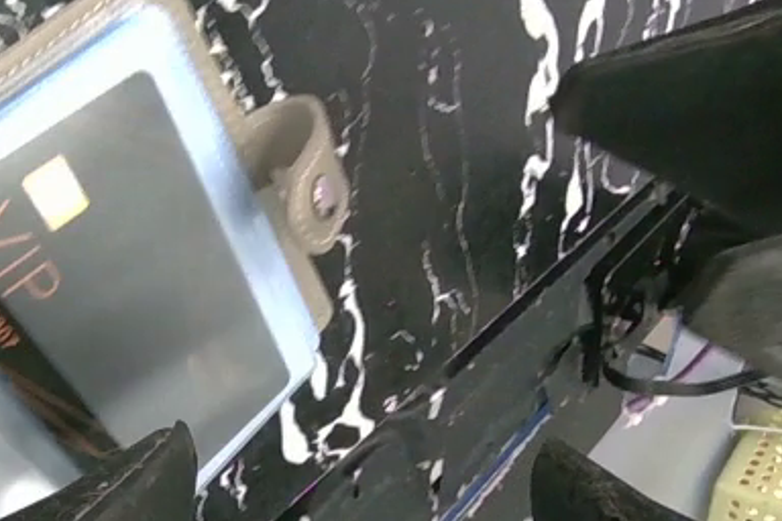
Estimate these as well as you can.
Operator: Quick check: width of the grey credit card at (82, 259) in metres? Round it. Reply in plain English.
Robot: From the image, the width of the grey credit card at (82, 259) is estimated at 0.06 m.
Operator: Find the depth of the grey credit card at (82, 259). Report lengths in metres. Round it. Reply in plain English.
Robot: From where the picture was taken, the grey credit card at (82, 259) is about 0.15 m away.
